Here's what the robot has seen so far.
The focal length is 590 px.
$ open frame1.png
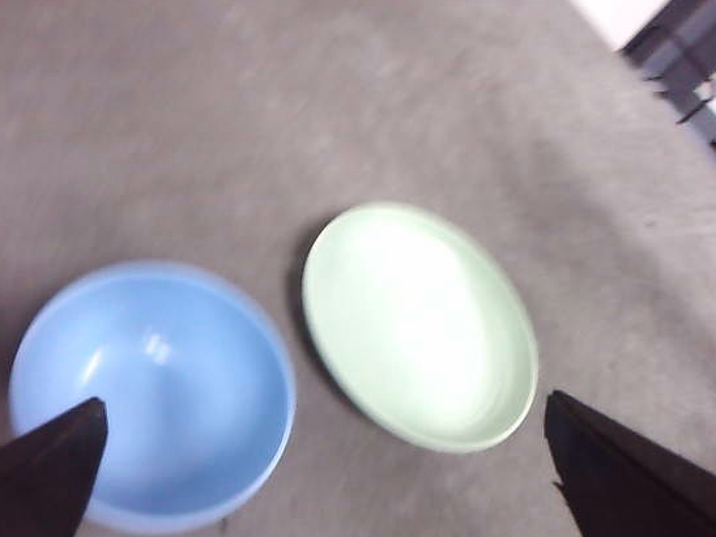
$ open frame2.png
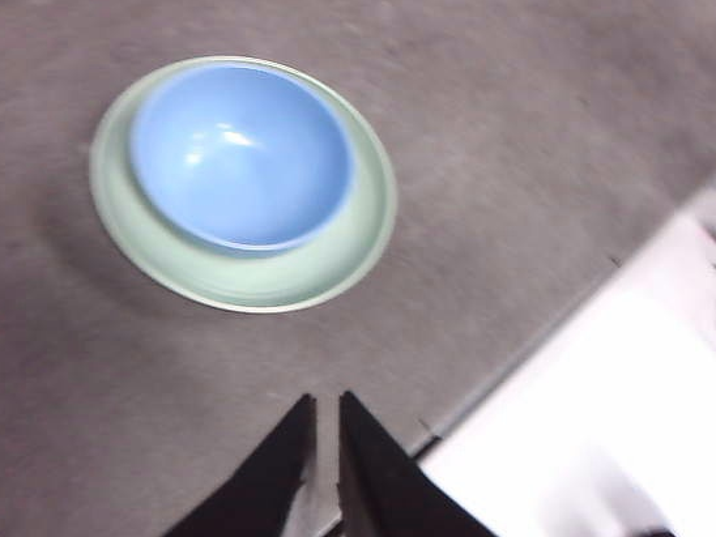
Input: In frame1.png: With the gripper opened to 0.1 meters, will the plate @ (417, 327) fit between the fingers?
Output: No
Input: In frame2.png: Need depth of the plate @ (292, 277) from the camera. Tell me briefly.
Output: Depth: 0.399 meters.
